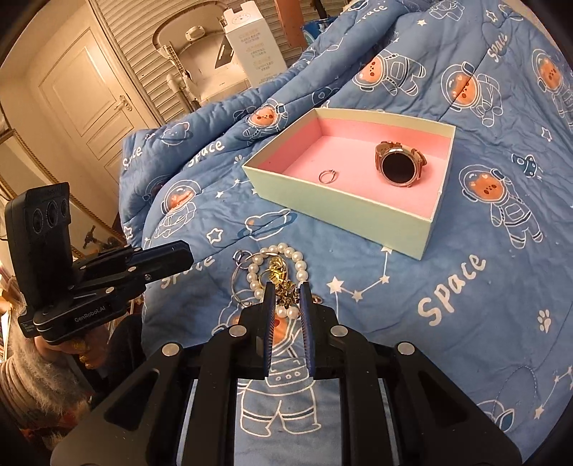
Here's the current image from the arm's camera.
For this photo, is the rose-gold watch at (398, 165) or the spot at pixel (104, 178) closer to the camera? The rose-gold watch at (398, 165).
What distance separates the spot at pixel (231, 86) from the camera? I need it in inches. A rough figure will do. Roughly 38 inches.
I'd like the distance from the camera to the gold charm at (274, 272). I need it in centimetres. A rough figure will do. Roughly 19 centimetres.
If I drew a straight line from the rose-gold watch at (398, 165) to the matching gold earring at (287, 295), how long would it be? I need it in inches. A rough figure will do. Roughly 6 inches.
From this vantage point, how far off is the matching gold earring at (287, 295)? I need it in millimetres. Roughly 171 millimetres.
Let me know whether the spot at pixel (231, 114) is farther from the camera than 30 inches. No.
